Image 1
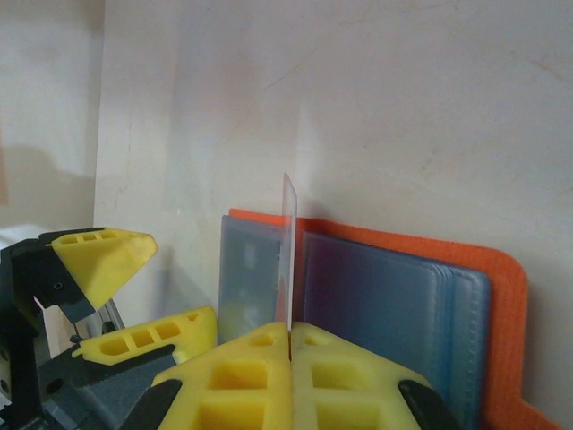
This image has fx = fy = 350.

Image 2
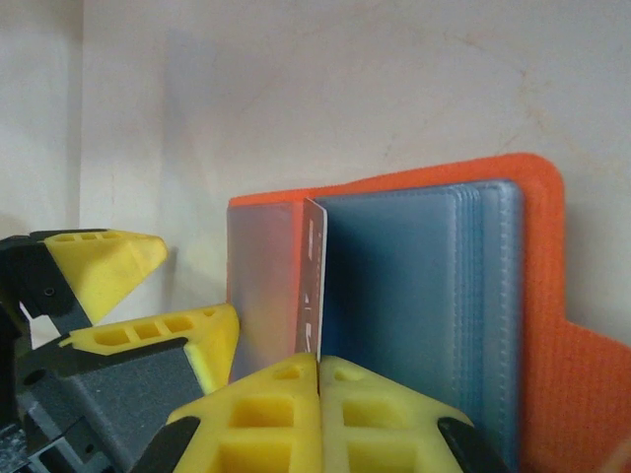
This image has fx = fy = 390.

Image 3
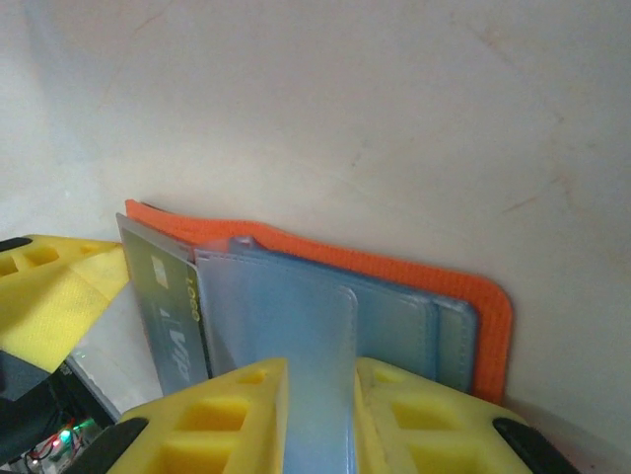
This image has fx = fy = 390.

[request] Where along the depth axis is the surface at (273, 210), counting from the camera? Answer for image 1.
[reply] About 16 cm.
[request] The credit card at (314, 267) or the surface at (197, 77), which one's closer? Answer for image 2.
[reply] The credit card at (314, 267).
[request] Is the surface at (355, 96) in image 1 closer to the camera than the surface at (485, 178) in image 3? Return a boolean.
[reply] False
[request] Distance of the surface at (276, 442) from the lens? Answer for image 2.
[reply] About 6 cm.
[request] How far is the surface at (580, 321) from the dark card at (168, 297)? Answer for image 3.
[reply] About 12 cm.
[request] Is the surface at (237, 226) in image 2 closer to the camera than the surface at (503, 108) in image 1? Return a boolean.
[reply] False
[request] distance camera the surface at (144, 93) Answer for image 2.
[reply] About 30 cm.
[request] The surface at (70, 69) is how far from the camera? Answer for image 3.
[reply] About 17 cm.
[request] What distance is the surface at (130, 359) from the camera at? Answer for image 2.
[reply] About 12 cm.
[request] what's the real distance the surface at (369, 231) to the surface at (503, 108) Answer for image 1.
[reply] About 5 cm.
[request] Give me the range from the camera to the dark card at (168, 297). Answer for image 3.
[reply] About 14 cm.
